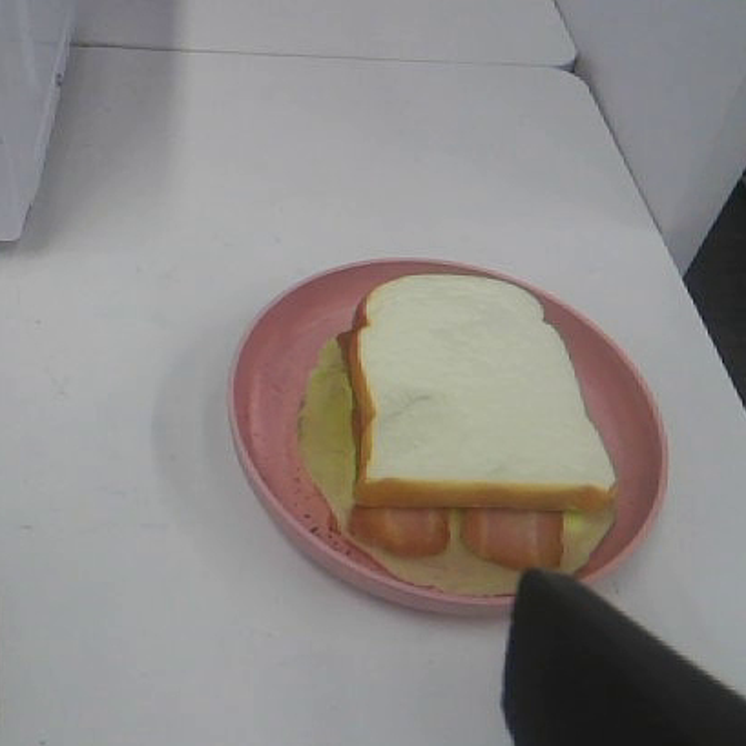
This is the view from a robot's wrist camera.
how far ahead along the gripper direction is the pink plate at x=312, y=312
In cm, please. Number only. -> 36.7
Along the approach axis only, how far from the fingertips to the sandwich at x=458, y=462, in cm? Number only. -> 24.5
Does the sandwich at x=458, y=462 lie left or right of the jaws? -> right
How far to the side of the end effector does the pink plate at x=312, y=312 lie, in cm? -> 4.0 right
